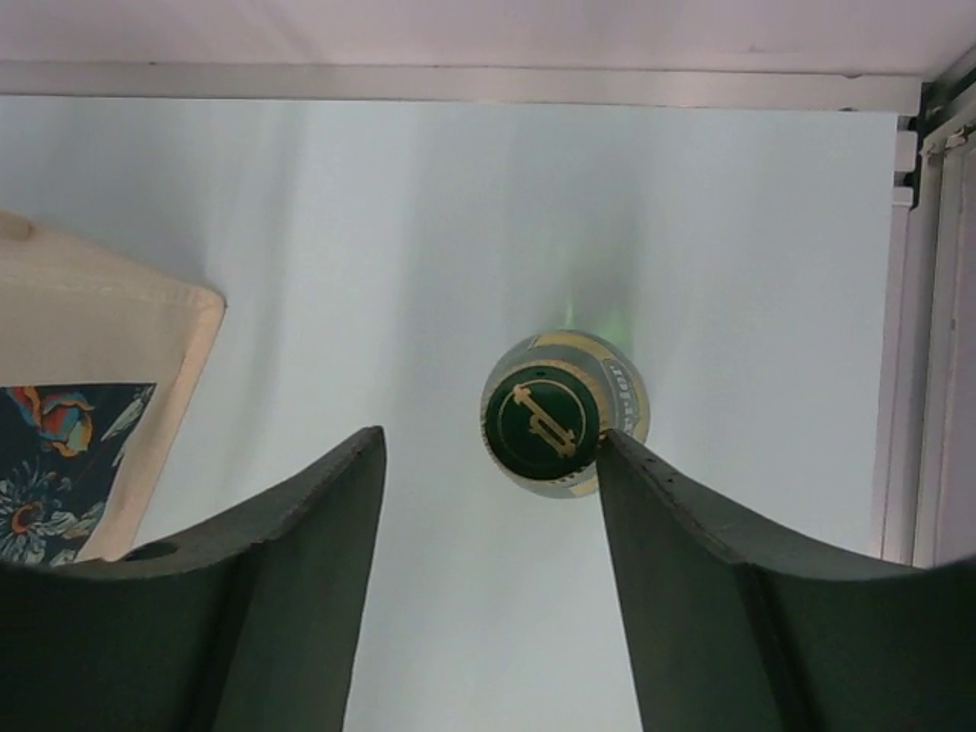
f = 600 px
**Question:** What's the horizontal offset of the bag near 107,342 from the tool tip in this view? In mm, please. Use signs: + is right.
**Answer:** -180

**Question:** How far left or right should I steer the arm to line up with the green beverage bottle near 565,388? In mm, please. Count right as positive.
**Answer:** 16

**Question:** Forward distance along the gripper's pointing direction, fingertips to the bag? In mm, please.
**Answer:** 103

